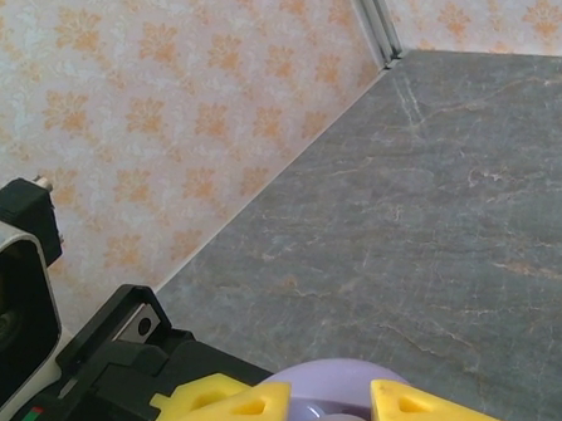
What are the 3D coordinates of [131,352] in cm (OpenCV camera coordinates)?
(-4.2, 4.1, 14.5)

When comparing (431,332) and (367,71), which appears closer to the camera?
(431,332)

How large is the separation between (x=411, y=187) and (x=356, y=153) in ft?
0.406

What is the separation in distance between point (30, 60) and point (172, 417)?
1.859 feet

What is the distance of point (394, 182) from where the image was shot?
57.0 cm

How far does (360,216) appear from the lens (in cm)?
55.8

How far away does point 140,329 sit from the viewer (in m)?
0.175

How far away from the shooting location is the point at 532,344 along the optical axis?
355mm

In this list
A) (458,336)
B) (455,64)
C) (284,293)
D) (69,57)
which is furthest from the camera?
(455,64)

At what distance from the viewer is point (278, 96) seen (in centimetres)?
77.3

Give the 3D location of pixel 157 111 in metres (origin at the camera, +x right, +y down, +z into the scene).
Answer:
(-0.162, -0.132, 0.677)

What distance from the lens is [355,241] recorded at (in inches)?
20.99

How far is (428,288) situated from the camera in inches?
17.38

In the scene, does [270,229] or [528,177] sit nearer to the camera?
[528,177]

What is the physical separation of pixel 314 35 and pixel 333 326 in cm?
49.9

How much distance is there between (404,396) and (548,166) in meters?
0.469

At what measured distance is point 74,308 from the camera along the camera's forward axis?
0.686 metres

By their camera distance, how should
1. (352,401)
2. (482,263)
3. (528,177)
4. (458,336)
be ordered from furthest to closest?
(528,177), (482,263), (458,336), (352,401)

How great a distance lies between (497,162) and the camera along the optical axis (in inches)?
20.06

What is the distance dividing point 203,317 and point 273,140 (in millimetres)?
329

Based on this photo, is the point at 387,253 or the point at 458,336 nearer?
the point at 458,336

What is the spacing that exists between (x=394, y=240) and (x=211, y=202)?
34.0 centimetres

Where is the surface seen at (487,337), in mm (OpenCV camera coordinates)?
(166, 102, 378)
